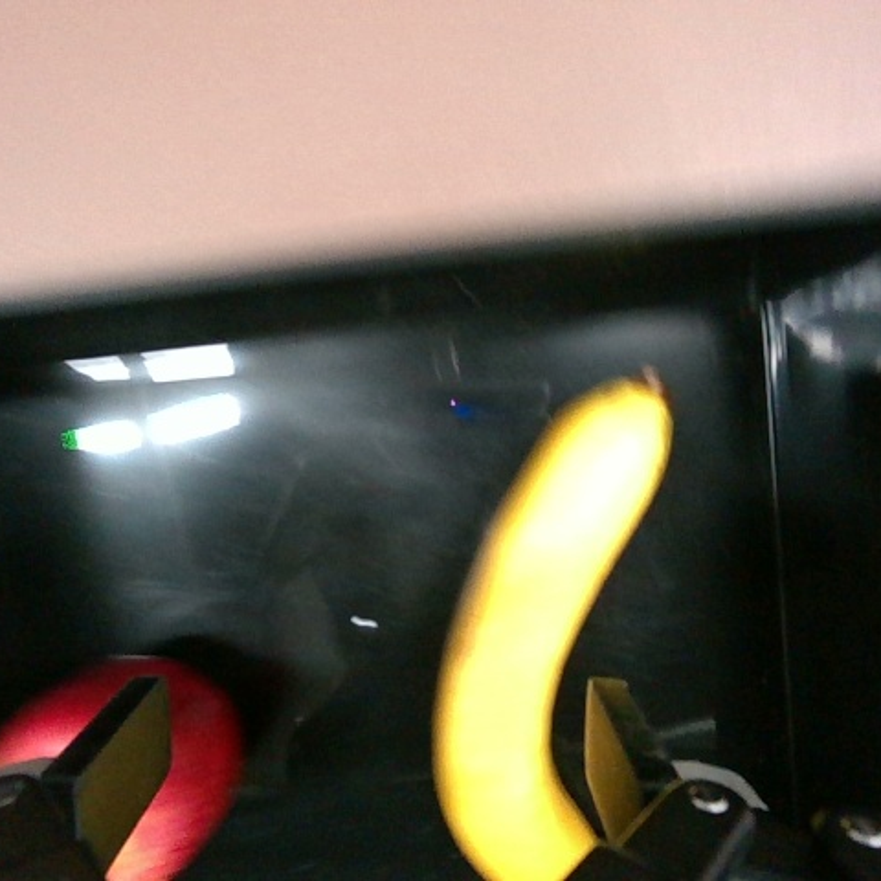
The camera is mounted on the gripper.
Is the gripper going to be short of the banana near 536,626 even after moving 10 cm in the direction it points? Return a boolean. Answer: false
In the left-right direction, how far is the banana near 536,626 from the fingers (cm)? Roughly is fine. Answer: right by 5 cm
